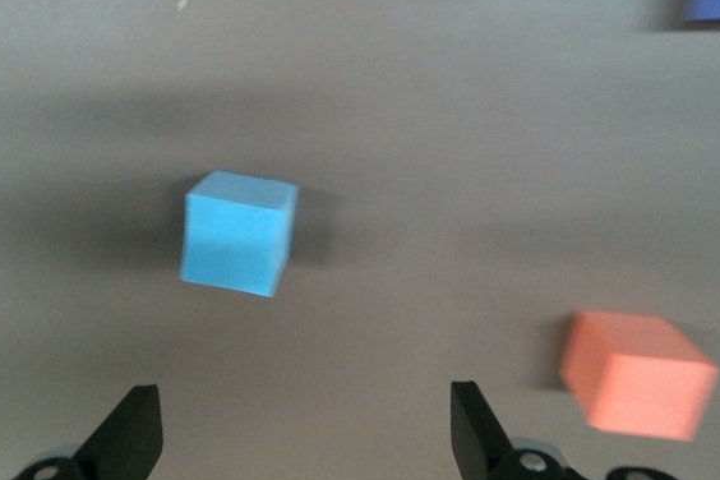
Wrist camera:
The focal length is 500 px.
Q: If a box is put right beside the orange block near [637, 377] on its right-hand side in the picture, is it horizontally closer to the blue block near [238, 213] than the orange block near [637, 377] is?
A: no
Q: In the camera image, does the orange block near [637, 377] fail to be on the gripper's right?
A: no
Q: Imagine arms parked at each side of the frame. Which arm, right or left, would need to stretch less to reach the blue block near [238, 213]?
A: left
